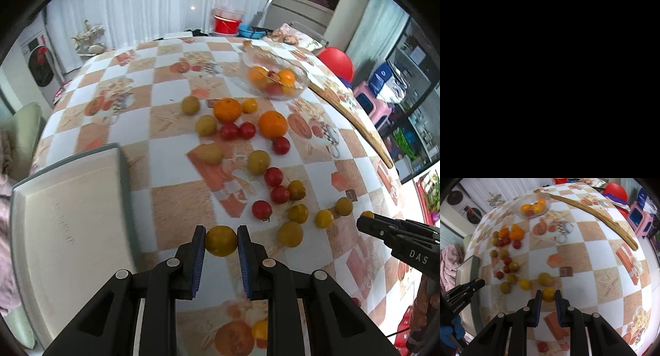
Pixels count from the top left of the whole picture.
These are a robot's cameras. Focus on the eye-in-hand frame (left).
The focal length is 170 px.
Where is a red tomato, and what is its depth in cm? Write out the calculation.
Position in the image: (262, 210)
Edges: (252, 205), (271, 214)
Span in pixels = √((271 - 252)² + (214 - 205)²) = 21 px
True span ≈ 2.1 cm
Distance from the camera = focal length × true span / span in pixels = 170 × 2.1 / 21 = 17.0 cm
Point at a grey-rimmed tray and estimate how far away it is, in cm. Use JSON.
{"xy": [124, 175], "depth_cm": 15.1}
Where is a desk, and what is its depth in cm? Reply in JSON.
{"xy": [176, 153], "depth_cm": 19.1}
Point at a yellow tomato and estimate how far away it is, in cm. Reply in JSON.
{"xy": [221, 241], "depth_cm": 11.2}
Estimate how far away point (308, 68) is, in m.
0.340
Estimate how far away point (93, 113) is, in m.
0.203
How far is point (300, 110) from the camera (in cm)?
25.2
